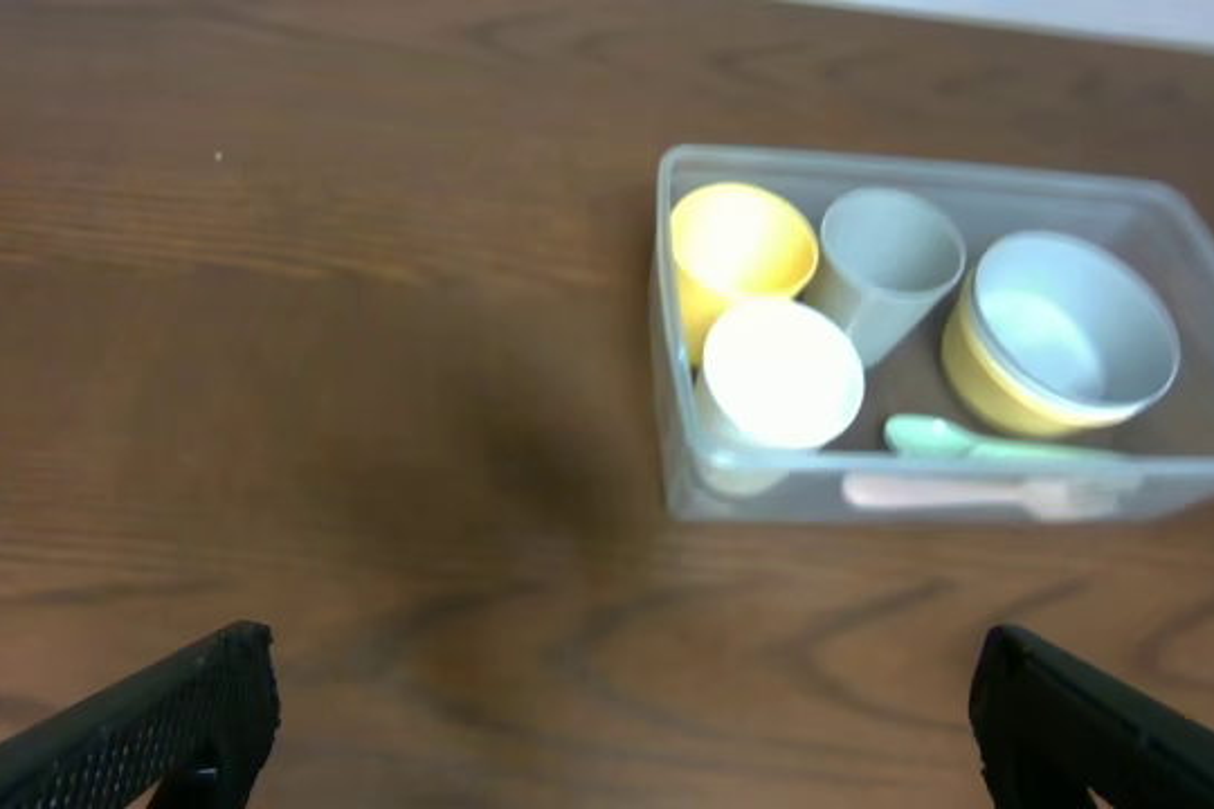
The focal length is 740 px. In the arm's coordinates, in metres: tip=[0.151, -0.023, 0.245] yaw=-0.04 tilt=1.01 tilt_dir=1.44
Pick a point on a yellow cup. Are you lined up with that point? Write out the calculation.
Yellow cup: pixel (740, 234)
Where the gripper would land if lowered straight down: (519, 799)
Gap right in the image: about 0.096 m
Gap up in the image: about 0.271 m
Image right, in the arm's axes = (cos(yaw), sin(yaw)) = (cos(-0.04), sin(-0.04)) = (0.999, -0.040)
Image up, in the arm's axes = (-sin(yaw), cos(yaw)) = (0.040, 0.999)
Move = gap right * image right + gap up * image up = 0.096 * (0.999, -0.040) + 0.271 * (0.040, 0.999) = (0.107, 0.267) m
Target = tip + move = (0.151, -0.023) + (0.107, 0.267) = (0.258, 0.244) m
Distance to move = sqrt(0.107^2 + 0.267^2) = 0.288 m
Lined up (within 0.02 m)? 0.288 >= 0.02, so no
